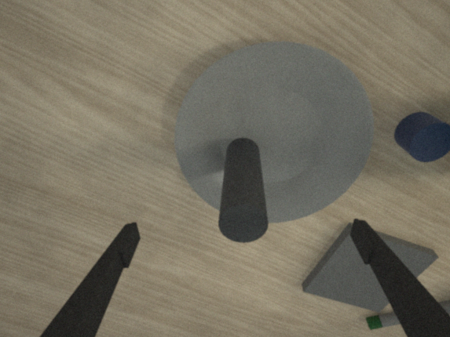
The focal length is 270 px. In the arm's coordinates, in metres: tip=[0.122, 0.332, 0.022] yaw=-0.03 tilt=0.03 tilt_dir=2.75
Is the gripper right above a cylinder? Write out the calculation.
Cylinder: pixel (243, 193)
Where the gripper would land: (245, 210)
Offset right in the image ~ -0.001 m
Offset up in the image ~ 0.003 m
Image right, in the arm's axes = (cos(yaw), sin(yaw)) = (cos(-0.03), sin(-0.03)) = (1.000, -0.030)
Image up, in the arm's axes = (-sin(yaw), cos(yaw)) = (0.030, 1.000)
Move = offset right * image right + offset up * image up = -0.001 * (1.000, -0.030) + 0.003 * (0.030, 1.000) = (-0.001, 0.003) m
New position = tip + move = (0.122, 0.332) + (-0.001, 0.003) = (0.121, 0.335) m
Distance to move = sqrt((-0.001)**2 + 0.003**2) = 0.003 m
Lined up (within 0.02 m)? 0.003 < 0.02, so yes
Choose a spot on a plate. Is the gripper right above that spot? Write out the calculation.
Plate: pixel (285, 121)
Where the gripper would land: (245, 210)
Offset right in the image ~ 0.031 m
Offset up in the image ~ 0.016 m
Image right, in the arm's axes = (cos(yaw), sin(yaw)) = (cos(-0.03), sin(-0.03)) = (1.000, -0.030)
Image up, in the arm's axes = (-sin(yaw), cos(yaw)) = (0.030, 1.000)
Move = offset right * image right + offset up * image up = 0.031 * (1.000, -0.030) + 0.016 * (0.030, 1.000) = (0.031, 0.015) m
New position = tip + move = (0.122, 0.332) + (0.031, 0.015) = (0.153, 0.347) m
Distance to move = sqrt(0.031**2 + 0.015**2) = 0.034 m
Lined up (within 0.02 m)? 0.034 >= 0.02, so no
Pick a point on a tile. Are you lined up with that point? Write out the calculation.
Tile: pixel (357, 277)
Where the gripper would land: (245, 210)
Offset right in the image ~ 0.117 m
Offset up in the image ~ -0.152 m
Image right, in the arm's axes = (cos(yaw), sin(yaw)) = (cos(-0.03), sin(-0.03)) = (1.000, -0.030)
Image up, in the arm's axes = (-sin(yaw), cos(yaw)) = (0.030, 1.000)
Move = offset right * image right + offset up * image up = 0.117 * (1.000, -0.030) + (-0.152) * (0.030, 1.000) = (0.112, -0.156) m
New position = tip + move = (0.122, 0.332) + (0.112, -0.156) = (0.234, 0.176) m
Distance to move = sqrt(0.112**2 + (-0.156)**2) = 0.192 m
Lined up (within 0.02 m)? 0.192 >= 0.02, so no
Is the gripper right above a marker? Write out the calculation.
Marker: pixel (447, 304)
Where the gripper would land: (245, 210)
Offset right in the image ~ 0.226 m
Offset up in the image ~ -0.198 m
Image right, in the arm's axes = (cos(yaw), sin(yaw)) = (cos(-0.03), sin(-0.03)) = (1.000, -0.030)
Image up, in the arm's axes = (-sin(yaw), cos(yaw)) = (0.030, 1.000)
Move = offset right * image right + offset up * image up = 0.226 * (1.000, -0.030) + (-0.198) * (0.030, 1.000) = (0.220, -0.205) m
New position = tip + move = (0.122, 0.332) + (0.220, -0.205) = (0.342, 0.127) m
Distance to move = sqrt(0.220**2 + (-0.205)**2) = 0.301 m
Lined up (within 0.02 m)? 0.301 >= 0.02, so no
